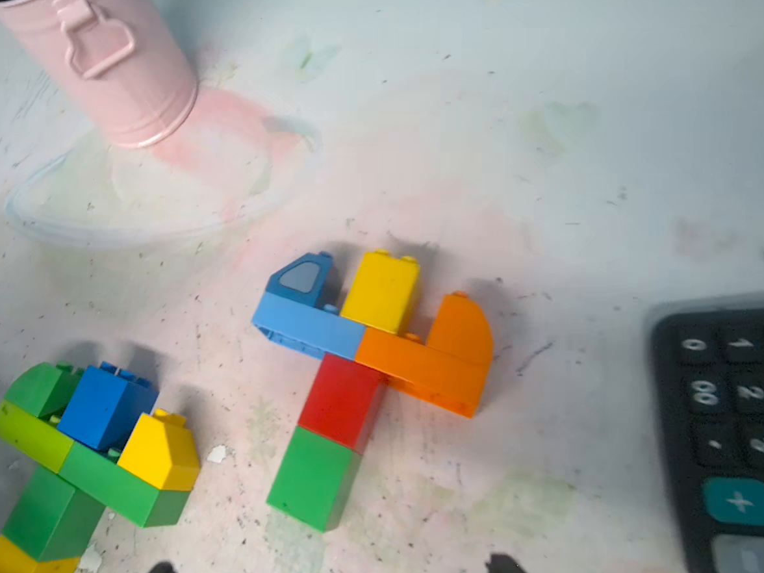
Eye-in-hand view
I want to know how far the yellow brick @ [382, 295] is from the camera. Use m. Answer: 0.241 meters.
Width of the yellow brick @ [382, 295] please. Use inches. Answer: 1.4 inches.
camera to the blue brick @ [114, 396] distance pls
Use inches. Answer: 10.1 inches.
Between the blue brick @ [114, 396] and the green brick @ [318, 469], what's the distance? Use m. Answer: 0.129 meters.
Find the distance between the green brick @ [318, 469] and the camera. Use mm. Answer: 218 millimeters.
